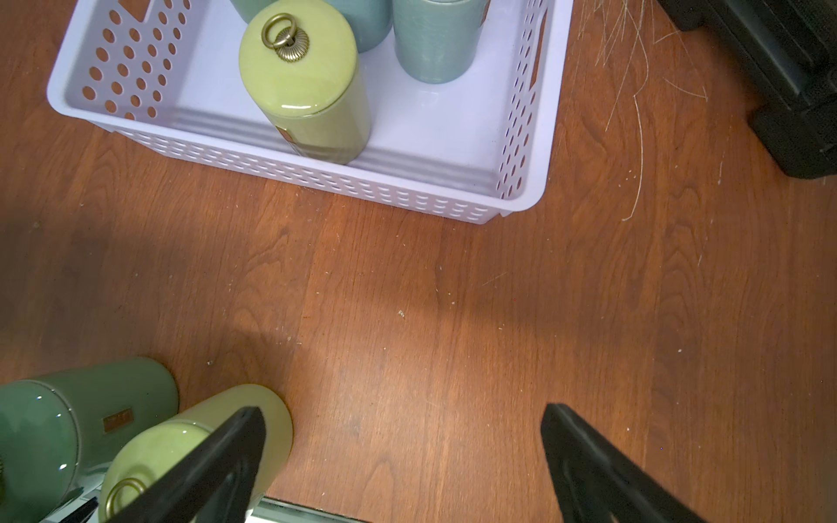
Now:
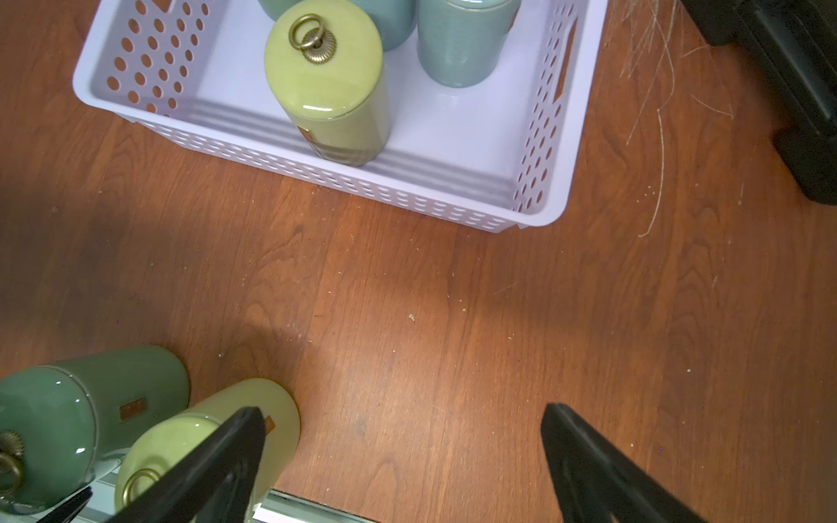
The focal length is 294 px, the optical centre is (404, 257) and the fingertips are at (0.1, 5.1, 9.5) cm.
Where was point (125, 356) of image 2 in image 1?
[110, 368]
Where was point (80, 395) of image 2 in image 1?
[62, 410]
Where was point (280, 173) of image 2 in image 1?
[264, 176]
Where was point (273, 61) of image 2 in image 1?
[247, 62]
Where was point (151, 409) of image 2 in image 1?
[138, 419]
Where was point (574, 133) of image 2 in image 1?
[549, 117]
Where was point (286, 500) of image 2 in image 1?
[281, 508]
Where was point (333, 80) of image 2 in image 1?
[308, 78]
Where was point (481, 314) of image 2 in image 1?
[471, 307]
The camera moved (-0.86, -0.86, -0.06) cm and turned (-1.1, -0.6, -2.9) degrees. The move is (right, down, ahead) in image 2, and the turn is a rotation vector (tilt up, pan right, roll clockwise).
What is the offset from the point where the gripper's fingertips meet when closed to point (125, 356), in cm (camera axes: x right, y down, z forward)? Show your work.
Match in image 1: (110, 368)
Lens distortion: small
Corrected for the turn = (110, 368) rotated by (1.1, 0.6, 2.9) degrees = (113, 346)
Disparity in x = 113 - 125 = -12 px
Pixels from centre = 113 - 404 = -291 px
Depth = (focal length * move right - pixels from centre * move ahead) / disparity = (294 * (-0.86) - (-291) * (-0.06)) / (-12) = (-252.84 - 17.46) / (-12) = -270.3 / (-12) = 22.5 cm
Right of the camera: about -21.4 cm
Down from the camera: about 7.2 cm
From the fingertips = (right, down, depth) - fingertips = (-21.4, 7.2, 22.5) - (0.1, 5.1, 9.5) = (-21.5, 2.1, 13.0) cm
Between the fingers? no
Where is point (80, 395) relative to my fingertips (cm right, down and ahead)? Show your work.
Match in image 1: (62, 410)
Lens distortion: small
Corrected for the turn = (62, 410) rotated by (1.1, 0.6, 2.9) degrees = (65, 384)
Disparity in x = 65 - 80 = -15 px
Pixels from centre = 65 - 404 = -339 px
Depth = (focal length * move right - pixels from centre * move ahead) / disparity = (294 * (-0.86) - (-339) * (-0.06)) / (-15) = (-252.84 - 20.34) / (-15) = -273.18 / (-15) = 18.2 cm
Right of the camera: about -20.1 cm
Down from the camera: about 8.1 cm
From the fingertips = (right, down, depth) - fingertips = (-20.1, 8.1, 18.2) - (0.1, 5.1, 9.5) = (-20.2, 3.0, 8.7) cm
Between the fingers? no
